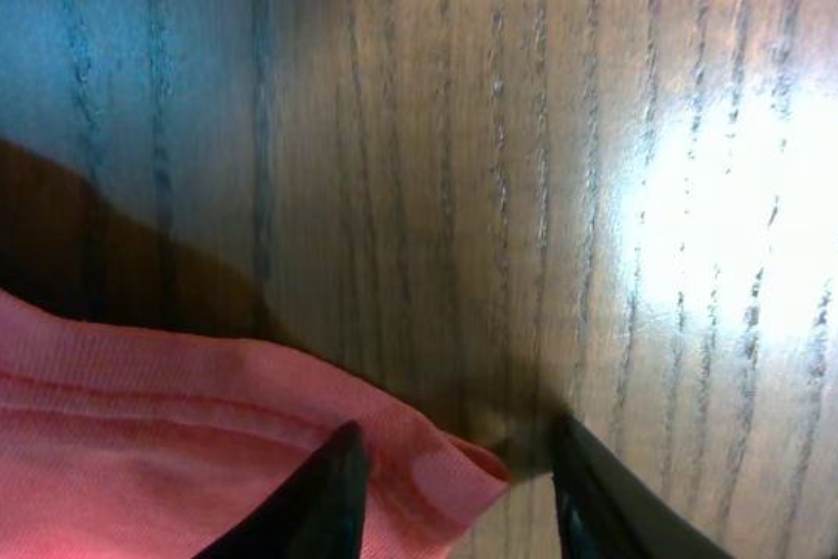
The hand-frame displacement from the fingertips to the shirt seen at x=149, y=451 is 57 millimetres to the left, 3 millimetres up and 1 millimetre back.
